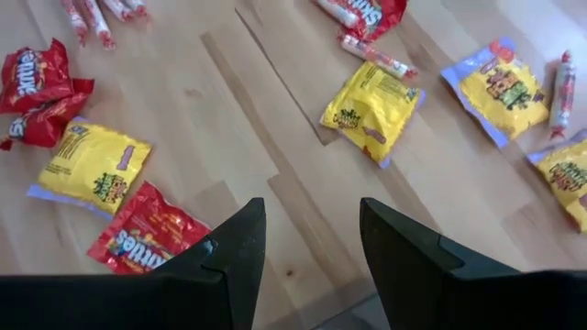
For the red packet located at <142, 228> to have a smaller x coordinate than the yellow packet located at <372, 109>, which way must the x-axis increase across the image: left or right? right
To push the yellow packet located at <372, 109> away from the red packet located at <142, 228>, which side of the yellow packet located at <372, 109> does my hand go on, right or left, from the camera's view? left
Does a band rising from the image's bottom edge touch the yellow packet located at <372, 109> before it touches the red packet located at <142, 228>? no
